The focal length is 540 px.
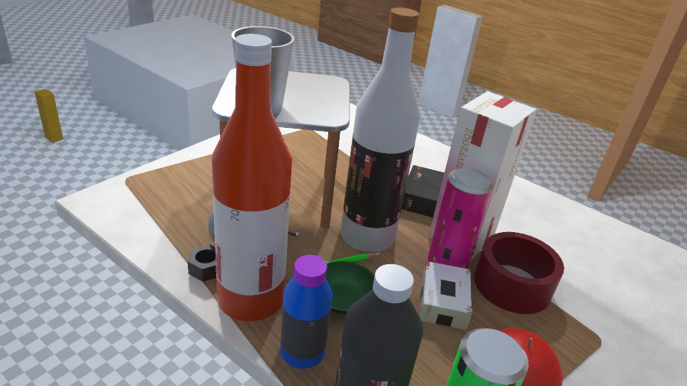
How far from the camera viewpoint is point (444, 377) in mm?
554

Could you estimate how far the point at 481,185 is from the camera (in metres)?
0.615

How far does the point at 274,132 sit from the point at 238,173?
0.163 feet

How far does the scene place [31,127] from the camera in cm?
228.2

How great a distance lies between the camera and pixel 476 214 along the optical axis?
62.5 cm

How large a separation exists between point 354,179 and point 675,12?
5.677ft

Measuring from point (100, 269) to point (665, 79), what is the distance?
7.544ft

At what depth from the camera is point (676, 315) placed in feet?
2.195

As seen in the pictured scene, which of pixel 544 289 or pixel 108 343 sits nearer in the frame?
pixel 544 289

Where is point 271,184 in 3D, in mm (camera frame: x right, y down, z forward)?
(-67, -8, 494)

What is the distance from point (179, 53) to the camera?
231.8 cm

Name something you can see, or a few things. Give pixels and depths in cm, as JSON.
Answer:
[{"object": "box", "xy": [488, 152], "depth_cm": 63.0}, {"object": "bottle", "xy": [251, 192], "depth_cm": 49.2}]

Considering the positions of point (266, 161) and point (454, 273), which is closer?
point (266, 161)

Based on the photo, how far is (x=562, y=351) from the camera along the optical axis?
60.0cm

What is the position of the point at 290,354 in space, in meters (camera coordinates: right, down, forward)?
(-0.053, 0.162, 0.538)

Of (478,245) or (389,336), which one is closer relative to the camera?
(389,336)

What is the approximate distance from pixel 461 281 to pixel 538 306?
0.096m

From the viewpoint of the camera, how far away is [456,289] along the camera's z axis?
62.3cm
